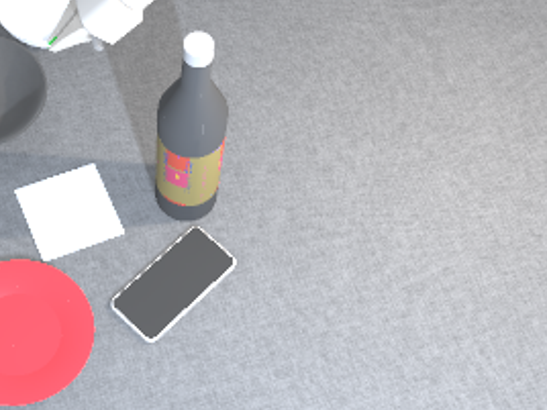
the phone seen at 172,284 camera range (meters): 1.2
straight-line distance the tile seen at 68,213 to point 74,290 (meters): 0.1
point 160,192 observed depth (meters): 1.3
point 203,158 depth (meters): 1.2
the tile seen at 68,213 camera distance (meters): 1.3
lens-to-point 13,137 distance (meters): 1.3
